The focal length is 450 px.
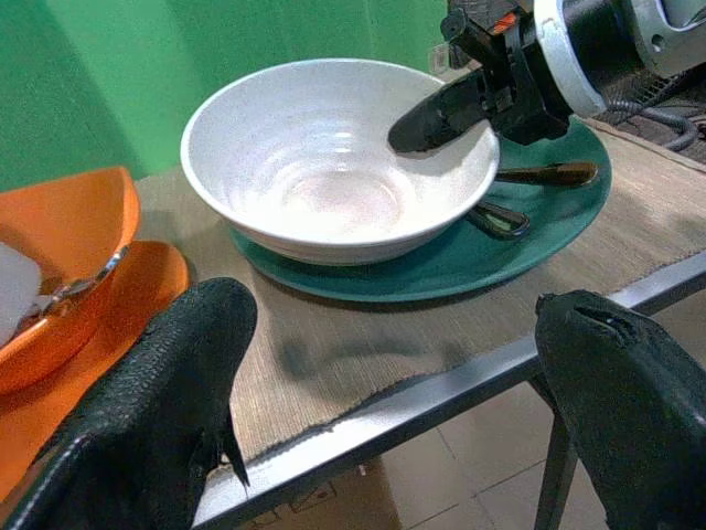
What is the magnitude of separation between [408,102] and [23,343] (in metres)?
0.233

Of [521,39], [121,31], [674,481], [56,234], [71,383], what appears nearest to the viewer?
[674,481]

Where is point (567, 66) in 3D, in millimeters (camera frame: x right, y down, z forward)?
(87, -81, 183)

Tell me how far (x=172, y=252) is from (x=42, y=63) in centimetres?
18.7

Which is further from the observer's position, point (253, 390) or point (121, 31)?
point (121, 31)

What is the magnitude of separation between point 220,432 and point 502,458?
2.753ft

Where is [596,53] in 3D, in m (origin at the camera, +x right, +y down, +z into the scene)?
(0.099, -0.087, 0.183)

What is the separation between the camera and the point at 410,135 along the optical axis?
0.857ft

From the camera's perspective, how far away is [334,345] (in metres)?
0.228

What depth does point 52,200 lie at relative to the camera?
11.62 inches

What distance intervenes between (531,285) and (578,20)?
0.393 feet

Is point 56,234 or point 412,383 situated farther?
point 56,234

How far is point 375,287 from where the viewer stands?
219mm

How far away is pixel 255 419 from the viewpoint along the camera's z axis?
0.209 metres

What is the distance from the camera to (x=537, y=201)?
25.4 cm

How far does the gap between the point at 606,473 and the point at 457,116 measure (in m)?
0.191

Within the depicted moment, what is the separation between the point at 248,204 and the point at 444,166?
113 mm

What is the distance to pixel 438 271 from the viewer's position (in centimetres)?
23.4

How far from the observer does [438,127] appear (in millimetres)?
242

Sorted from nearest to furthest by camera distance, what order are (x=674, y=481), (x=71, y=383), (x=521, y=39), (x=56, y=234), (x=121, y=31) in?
1. (x=674, y=481)
2. (x=521, y=39)
3. (x=71, y=383)
4. (x=56, y=234)
5. (x=121, y=31)

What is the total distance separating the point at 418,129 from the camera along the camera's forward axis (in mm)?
254

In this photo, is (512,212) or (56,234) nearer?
(512,212)

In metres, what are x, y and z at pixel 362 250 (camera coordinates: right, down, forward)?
(0.003, -0.006, 0.199)
